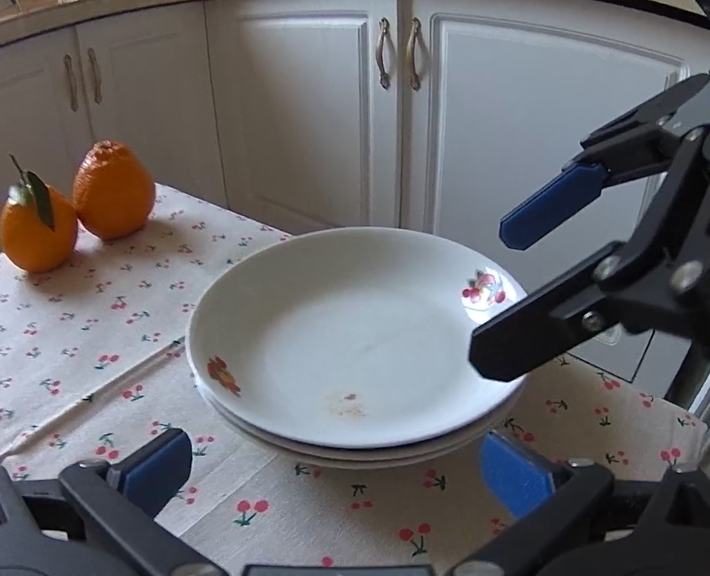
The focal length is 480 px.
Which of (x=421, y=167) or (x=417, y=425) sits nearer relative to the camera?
(x=417, y=425)

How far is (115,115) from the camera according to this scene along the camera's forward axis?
3.437ft

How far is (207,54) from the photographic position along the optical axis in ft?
3.886

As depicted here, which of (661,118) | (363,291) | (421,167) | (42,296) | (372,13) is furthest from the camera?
(421,167)

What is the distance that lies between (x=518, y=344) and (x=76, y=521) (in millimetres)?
119

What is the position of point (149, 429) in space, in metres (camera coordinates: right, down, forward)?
(-0.111, 0.075, 0.235)

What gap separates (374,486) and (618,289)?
0.151 metres

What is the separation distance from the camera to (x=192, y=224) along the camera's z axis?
43.8cm

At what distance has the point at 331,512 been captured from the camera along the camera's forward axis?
0.645 ft

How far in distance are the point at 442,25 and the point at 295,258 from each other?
26.58 inches

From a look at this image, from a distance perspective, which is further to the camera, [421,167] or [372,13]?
[421,167]

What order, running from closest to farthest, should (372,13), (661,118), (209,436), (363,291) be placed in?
1. (661,118)
2. (209,436)
3. (363,291)
4. (372,13)

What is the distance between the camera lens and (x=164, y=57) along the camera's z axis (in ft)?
3.561

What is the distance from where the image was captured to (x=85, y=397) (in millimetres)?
250

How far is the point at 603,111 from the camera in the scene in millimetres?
658

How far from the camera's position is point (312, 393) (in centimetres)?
23.5

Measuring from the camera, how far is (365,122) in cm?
96.9

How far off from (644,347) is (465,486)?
77.2 cm

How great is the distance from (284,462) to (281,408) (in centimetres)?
2.7

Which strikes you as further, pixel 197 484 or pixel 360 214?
pixel 360 214

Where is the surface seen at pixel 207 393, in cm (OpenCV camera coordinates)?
(-6.4, 4.5, 19.7)

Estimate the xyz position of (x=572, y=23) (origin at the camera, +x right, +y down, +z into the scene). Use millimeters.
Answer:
(342, -421, 618)

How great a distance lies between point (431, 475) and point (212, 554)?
10.7 cm
